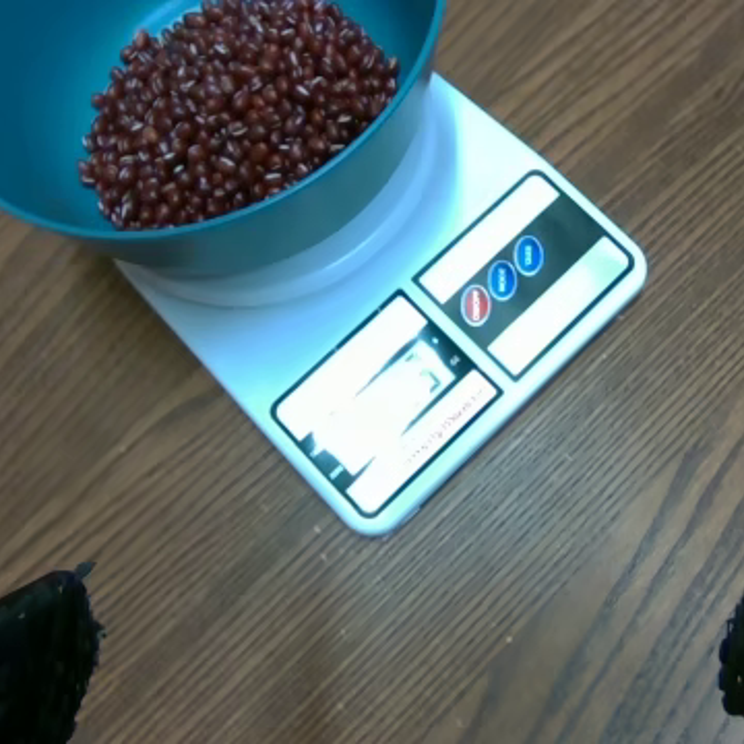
Test item: indicate whether the blue bowl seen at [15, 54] is located left or right of the gripper. Format: JSON -> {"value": "left"}
Is the gripper going to be short of the blue bowl even after moving 40 centimetres in the direction it points? Format: JSON -> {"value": false}
Along the approach axis, how far is the scale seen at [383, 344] ahead of the jaws? In centimetres, please. No need to be exact. Format: JSON -> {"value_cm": 16}
What's the image-vertical offset of the blue bowl from the gripper's line in the wrist camera? In centimetres, please. No need to be exact. Format: JSON Count up as positive. -> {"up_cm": 7}
hand lined up w/ the scale to within 1.5 centimetres? Format: JSON -> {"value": false}
